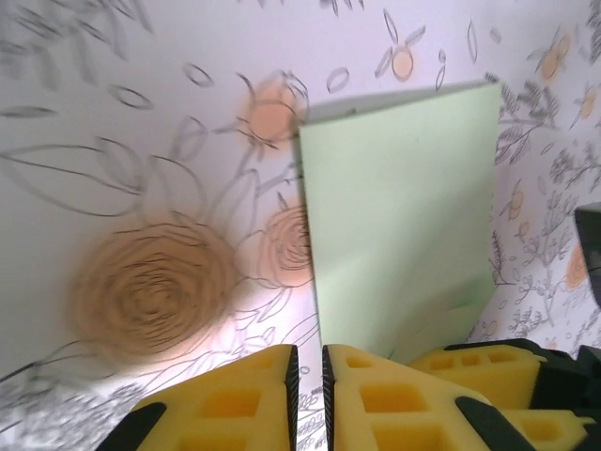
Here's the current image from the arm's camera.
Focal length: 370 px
Input: Looking at the wrist camera feed, what's the up/down separation between the pale green paper seen at <399, 178> and the gripper's pointing line, in cm? Positive means up.
Output: 3.1
Input: Looking at the wrist camera feed, what's the up/down separation between the sheet seen at <153, 113> and the gripper's pointing line, in cm? Count up as positive.
Output: 5.9
Input: Should the end effector go left or right so it's aligned with the pale green paper seen at <399, 178>?
Output: right
Input: I need the approach-axis distance from the fingertips to the pale green paper seen at <399, 178>. Give it in cm.
Output: 5.2
Input: What's the z-distance of the sheet seen at <153, 113> from the camera, in cm?
Output: 8.1
Input: What side-to-side motion aligns the claw with the sheet seen at <153, 113>, in cm? Positive means left.
Output: 3.5
